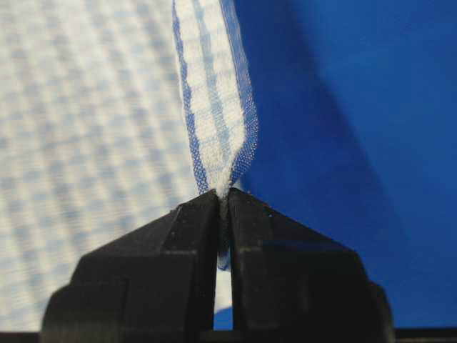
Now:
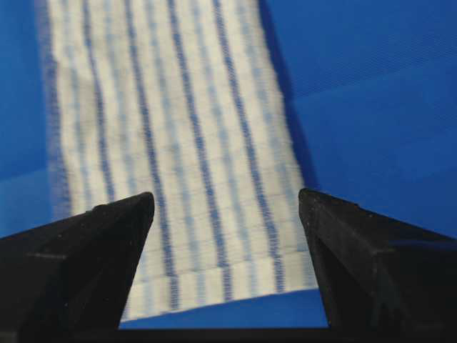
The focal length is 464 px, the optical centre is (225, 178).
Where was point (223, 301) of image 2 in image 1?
out of view
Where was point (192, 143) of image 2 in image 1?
[28, 199]
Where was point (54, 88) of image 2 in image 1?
out of view
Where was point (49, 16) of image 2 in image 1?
out of view
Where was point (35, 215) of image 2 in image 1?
out of view
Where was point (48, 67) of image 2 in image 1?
out of view
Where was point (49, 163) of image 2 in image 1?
out of view
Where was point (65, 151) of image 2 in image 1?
out of view
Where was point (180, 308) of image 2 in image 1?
out of view
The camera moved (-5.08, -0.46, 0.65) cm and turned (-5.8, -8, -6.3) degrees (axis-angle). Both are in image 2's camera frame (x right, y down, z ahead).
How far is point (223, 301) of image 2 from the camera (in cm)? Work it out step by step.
In image 1: out of view, so can't triangulate
Estimated depth: about 22.7 cm
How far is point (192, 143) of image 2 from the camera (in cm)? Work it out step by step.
In image 1: (28, 199)
Lens distortion: small
With the camera's turn undone = (28, 199) rotated by (5.8, 8, 6.3) degrees = (102, 135)
Shift in x = 102 - 192 = -90 px
Pixels from centre = 102 - 225 = -123 px
Depth = (focal length * move right - pixels from centre * move ahead) / shift = (464 * (-5.08) - (-123) * 0.65) / (-90) = (-2357.12 - (-79.95)) / (-90) = -2277.17 / (-90) = 25.3 cm
